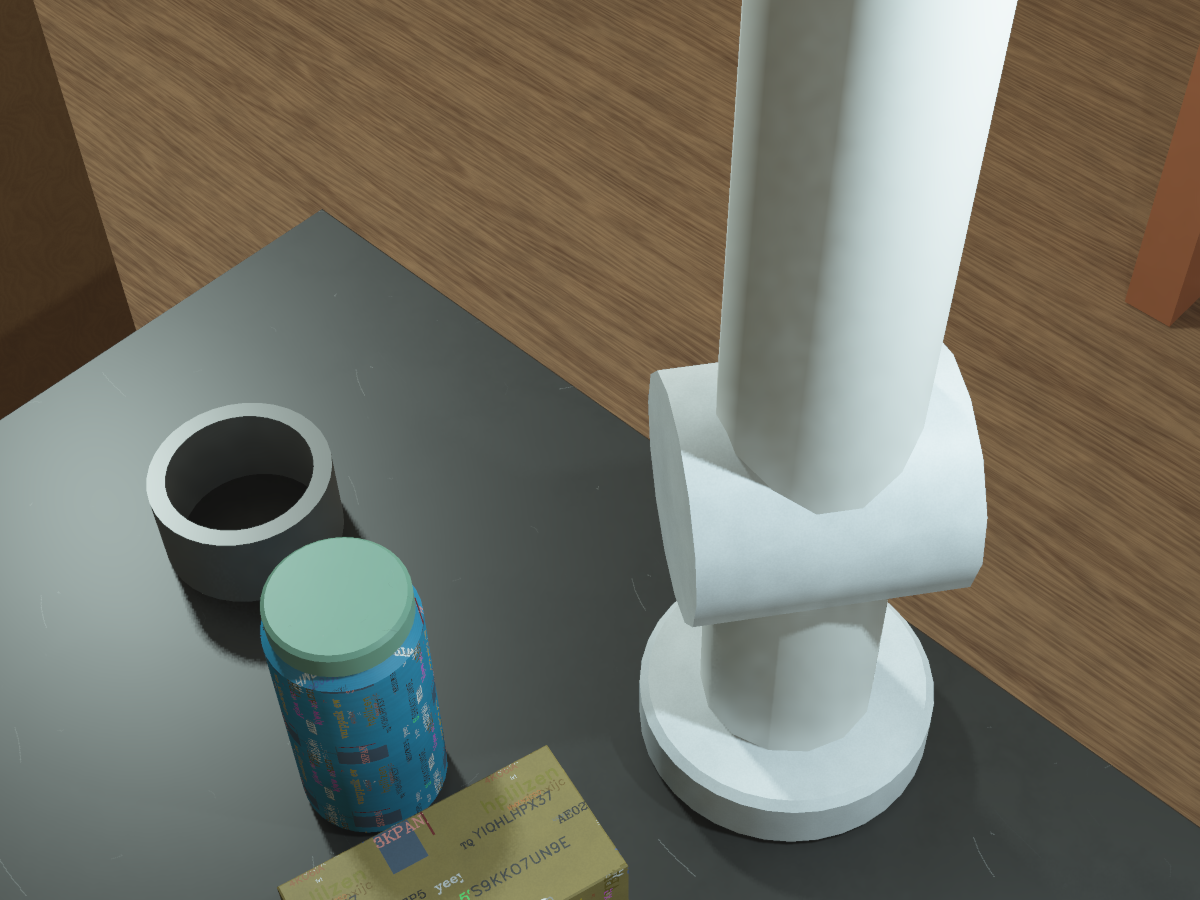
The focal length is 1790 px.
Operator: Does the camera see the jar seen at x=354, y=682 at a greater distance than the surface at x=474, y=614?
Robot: No.
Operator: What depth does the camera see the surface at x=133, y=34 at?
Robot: ~2.78 m.
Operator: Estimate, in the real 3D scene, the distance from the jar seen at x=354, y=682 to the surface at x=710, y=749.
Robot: ~0.18 m.
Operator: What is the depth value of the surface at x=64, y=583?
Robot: ~0.93 m.
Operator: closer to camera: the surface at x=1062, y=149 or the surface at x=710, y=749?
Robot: The surface at x=710, y=749.
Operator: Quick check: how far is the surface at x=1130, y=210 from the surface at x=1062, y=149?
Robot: ~0.15 m.
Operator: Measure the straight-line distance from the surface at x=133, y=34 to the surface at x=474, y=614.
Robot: ~2.10 m.
